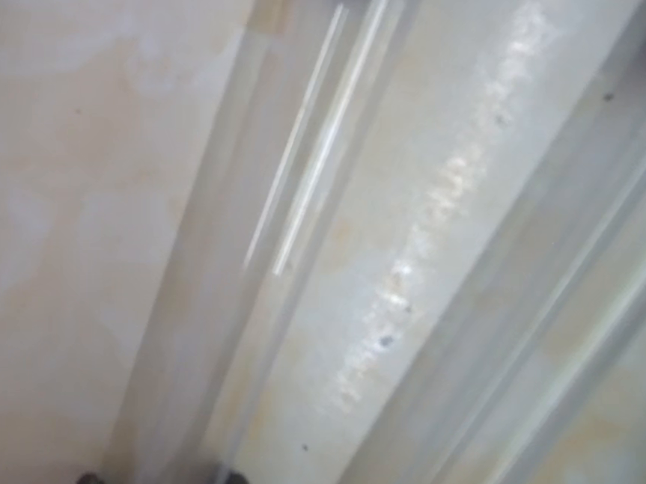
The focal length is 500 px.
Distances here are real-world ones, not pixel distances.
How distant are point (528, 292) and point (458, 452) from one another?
0.030 m

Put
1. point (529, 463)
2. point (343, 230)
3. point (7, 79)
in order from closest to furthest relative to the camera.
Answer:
point (7, 79) < point (343, 230) < point (529, 463)

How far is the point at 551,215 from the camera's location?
0.323 ft

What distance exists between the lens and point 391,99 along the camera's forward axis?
87mm

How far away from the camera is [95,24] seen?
0.071m

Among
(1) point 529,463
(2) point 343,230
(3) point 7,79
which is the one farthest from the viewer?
(1) point 529,463

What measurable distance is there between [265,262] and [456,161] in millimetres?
34

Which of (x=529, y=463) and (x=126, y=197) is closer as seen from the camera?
(x=126, y=197)

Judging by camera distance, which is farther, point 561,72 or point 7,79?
point 561,72

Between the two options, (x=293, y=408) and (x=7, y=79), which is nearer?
(x=7, y=79)

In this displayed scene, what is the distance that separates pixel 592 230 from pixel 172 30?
0.075 metres

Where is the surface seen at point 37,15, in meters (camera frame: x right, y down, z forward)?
(-0.043, -0.033, 0.068)

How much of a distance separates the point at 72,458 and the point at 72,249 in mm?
39

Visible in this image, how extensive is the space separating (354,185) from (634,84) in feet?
0.143

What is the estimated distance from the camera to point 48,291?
0.260 feet

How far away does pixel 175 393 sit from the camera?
9.0 centimetres

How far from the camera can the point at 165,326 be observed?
0.086 metres

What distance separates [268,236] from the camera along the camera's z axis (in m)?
0.087

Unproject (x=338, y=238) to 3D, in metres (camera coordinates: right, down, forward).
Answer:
(0.002, -0.001, 0.090)

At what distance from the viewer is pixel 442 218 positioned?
0.308 ft

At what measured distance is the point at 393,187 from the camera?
3.56 inches

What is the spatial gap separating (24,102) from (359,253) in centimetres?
6.1

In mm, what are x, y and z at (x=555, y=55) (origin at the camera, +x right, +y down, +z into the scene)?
(33, -27, 92)
